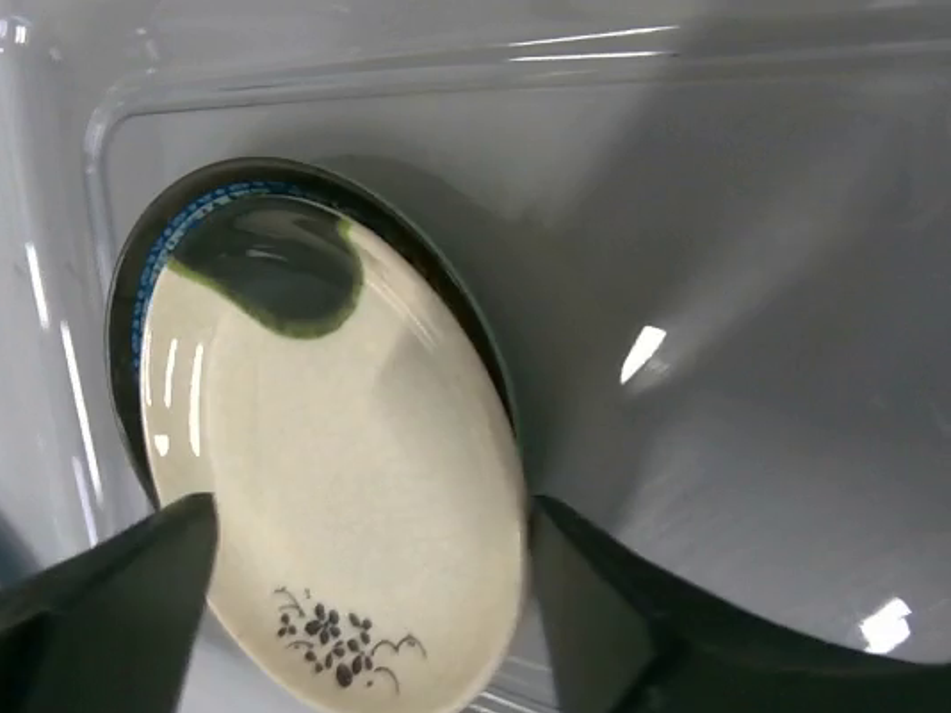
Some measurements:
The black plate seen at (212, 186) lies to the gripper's left.
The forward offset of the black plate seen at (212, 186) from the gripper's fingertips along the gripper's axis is seventy-eight millimetres.
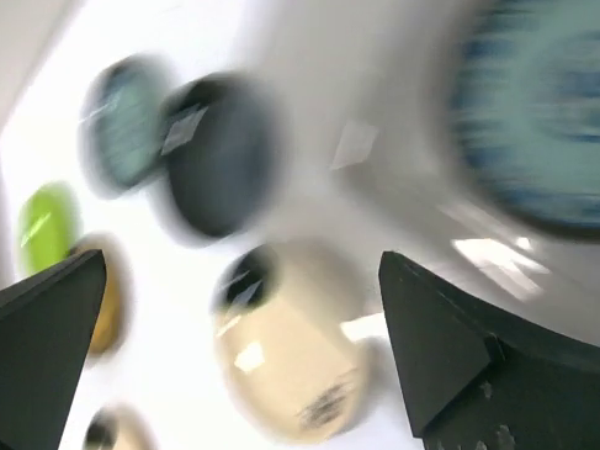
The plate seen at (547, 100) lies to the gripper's right.
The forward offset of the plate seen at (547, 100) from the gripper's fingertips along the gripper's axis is one hundred twenty millimetres.
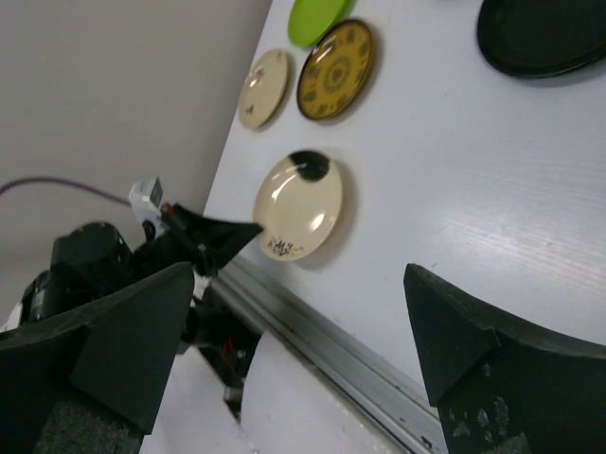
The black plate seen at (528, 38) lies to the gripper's right.
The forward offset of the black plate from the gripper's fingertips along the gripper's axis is two hundred fifty-five millimetres.
